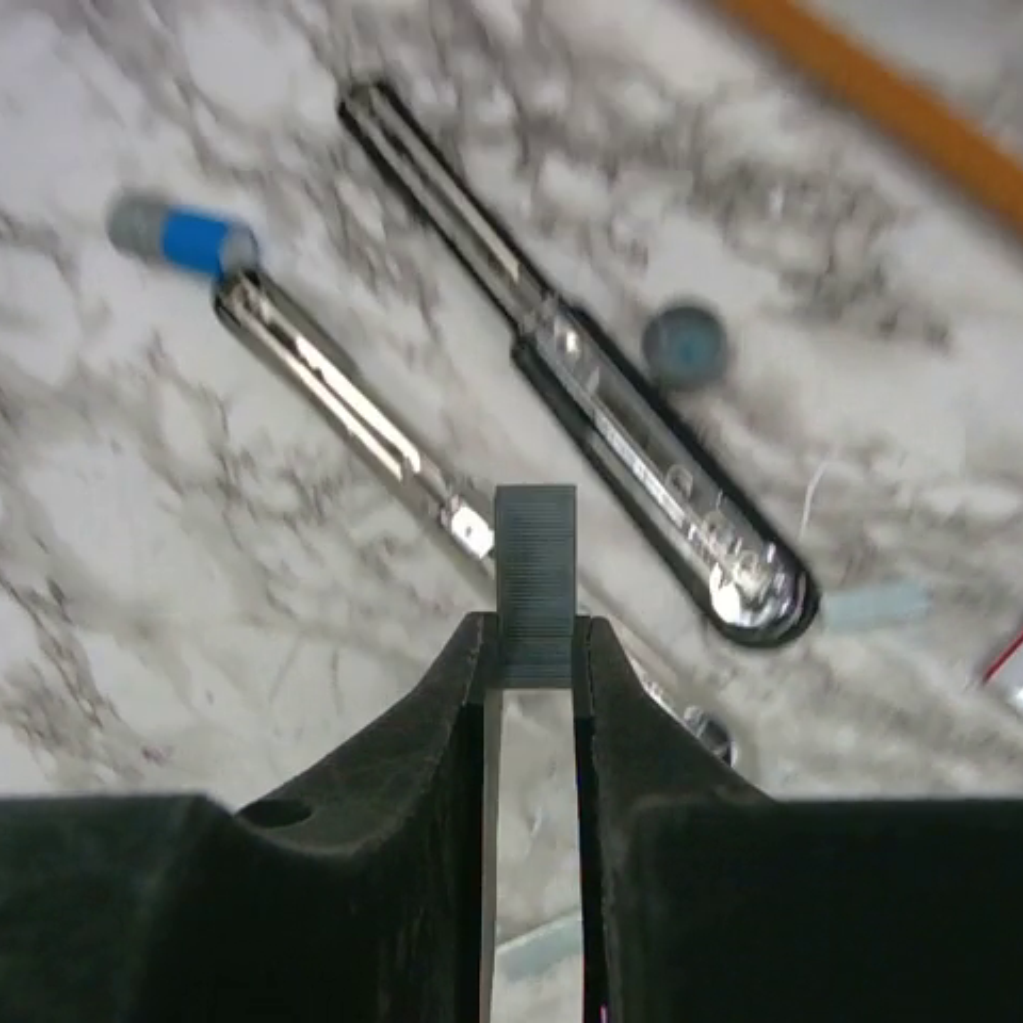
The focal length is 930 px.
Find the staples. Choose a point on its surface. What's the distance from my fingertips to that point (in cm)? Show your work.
Where the fingertips would meet: pixel (546, 634), depth ≈ 14.9 cm
Staples: pixel (533, 550), depth ≈ 14.5 cm
Ahead = object depth - fingertip depth = 14.5 - 14.9 = -0.4 cm
Right of the fingertips ≈ -0.2 cm
Down from the fingertips ≈ -1.4 cm
Total distance = √(ahead² + right² + down²) = √((-0.4)² + (-0.2)² + (-1.4)²) = 1.5 cm
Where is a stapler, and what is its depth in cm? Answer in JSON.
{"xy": [608, 416], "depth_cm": 34.1}
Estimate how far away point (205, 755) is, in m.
0.373
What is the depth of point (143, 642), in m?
0.389
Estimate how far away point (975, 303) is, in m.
0.340
